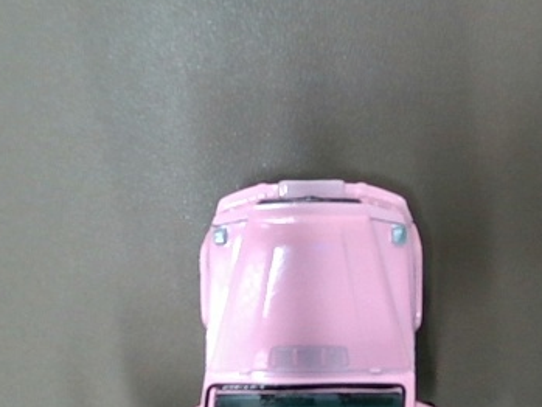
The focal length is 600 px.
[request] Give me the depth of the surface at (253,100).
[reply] Roughly 6.3 inches.
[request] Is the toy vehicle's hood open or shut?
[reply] The hood is shut.
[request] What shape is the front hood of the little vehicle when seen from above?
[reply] Roughly a tapered trapezoid
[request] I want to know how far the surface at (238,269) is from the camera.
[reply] Roughly 5.2 inches.
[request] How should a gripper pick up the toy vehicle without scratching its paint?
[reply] Grip it gently by both sides of the body with soft, padded fingers.
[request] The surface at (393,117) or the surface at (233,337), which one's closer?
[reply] The surface at (233,337).
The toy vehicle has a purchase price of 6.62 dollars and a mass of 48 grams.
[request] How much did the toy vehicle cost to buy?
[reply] The toy vehicle cost 6.62 dollars.
